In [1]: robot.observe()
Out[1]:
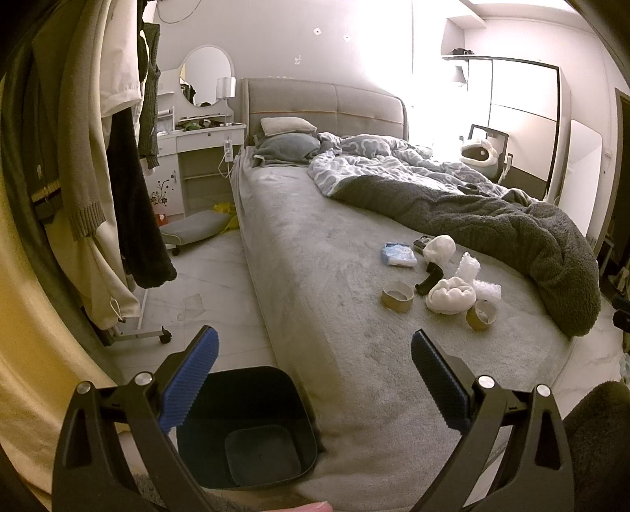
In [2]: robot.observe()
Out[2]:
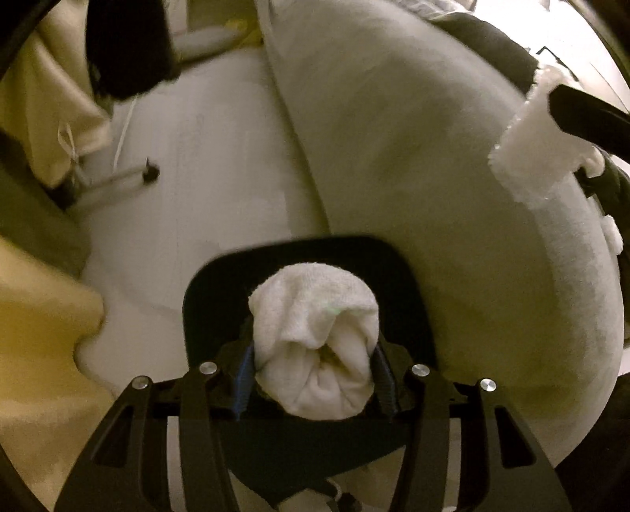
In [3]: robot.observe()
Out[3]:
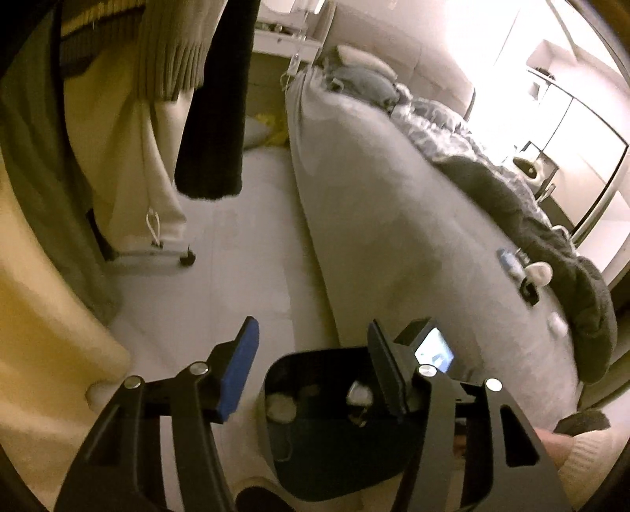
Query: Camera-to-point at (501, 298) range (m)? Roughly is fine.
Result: 0.29 m
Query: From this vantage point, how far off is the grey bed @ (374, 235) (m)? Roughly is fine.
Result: 0.48 m
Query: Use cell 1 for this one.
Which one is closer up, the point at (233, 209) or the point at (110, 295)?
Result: the point at (110, 295)
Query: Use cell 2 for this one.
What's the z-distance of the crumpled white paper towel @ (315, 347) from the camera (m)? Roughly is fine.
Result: 0.08 m
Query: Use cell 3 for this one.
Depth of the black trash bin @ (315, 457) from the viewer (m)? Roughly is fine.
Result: 0.41 m
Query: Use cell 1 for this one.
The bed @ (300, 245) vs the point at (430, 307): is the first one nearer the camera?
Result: no
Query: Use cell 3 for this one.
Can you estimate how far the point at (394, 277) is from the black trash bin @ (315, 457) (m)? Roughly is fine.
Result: 0.43 m
